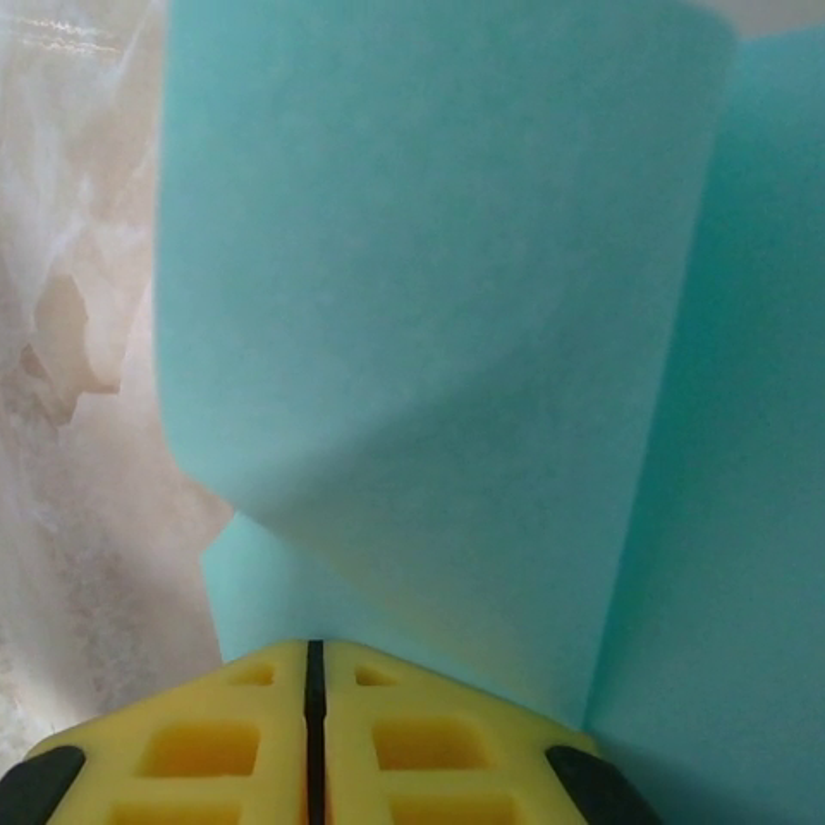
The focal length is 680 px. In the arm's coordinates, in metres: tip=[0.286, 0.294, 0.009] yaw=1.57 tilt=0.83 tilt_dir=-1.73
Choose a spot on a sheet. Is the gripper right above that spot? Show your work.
Sheet: at (454, 310)
Where the gripper would land: (334, 666)
Gap right in the picture ≈ 0.018 m
Gap up in the picture ≈ 0.053 m
Picture right, in the arm's axes = (cos(yaw), sin(yaw)) = (cos(1.57), sin(1.57)) = (0.001, 1.000)
Picture up, in the arm's axes = (-sin(yaw), cos(yaw)) = (-1.000, 0.001)
Move = gap right * picture right + gap up * picture up = 0.018 * (0.001, 1.000) + 0.053 * (-1.000, 0.001) = (-0.053, 0.018) m
Goal = tip + move = (0.286, 0.294) + (-0.053, 0.018) = (0.233, 0.312) m
Distance to move = sqrt((-0.053)^2 + 0.018^2) = 0.056 m
Lined up (within 0.02 m)? 0.056 >= 0.02, so no
